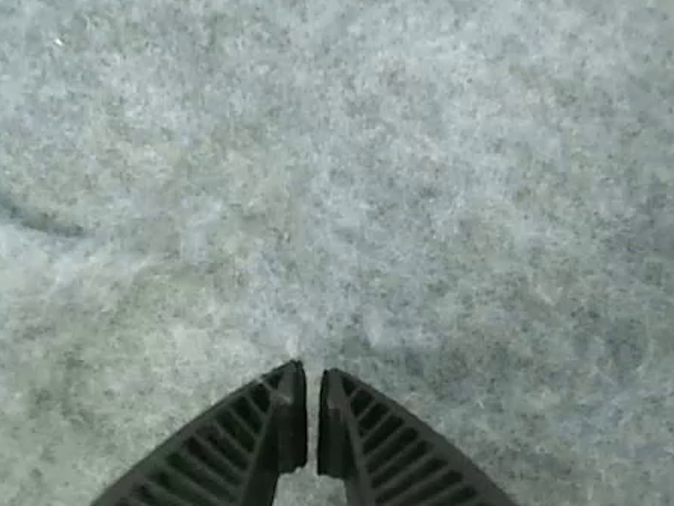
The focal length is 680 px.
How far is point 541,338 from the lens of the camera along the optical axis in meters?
0.140

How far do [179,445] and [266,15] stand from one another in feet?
0.306

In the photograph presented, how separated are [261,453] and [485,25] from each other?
10.2cm

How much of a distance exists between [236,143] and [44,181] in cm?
3.9

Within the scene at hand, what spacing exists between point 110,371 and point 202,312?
0.84 inches

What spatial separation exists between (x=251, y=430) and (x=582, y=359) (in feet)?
0.229

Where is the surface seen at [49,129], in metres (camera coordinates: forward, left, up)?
(0.146, 0.059, 0.025)

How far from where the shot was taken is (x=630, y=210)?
14.4cm

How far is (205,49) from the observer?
14.9 centimetres

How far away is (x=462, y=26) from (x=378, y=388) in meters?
0.080

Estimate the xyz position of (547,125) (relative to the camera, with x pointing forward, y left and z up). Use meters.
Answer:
(0.147, -0.045, 0.027)

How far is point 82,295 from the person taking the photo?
13.8 cm

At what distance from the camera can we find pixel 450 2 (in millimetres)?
151

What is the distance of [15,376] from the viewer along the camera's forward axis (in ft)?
0.446

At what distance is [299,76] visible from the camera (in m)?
0.149

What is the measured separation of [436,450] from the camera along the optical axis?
105mm

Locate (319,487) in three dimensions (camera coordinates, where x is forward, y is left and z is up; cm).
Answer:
(14.1, 0.4, -4.9)

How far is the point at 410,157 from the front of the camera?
0.146m
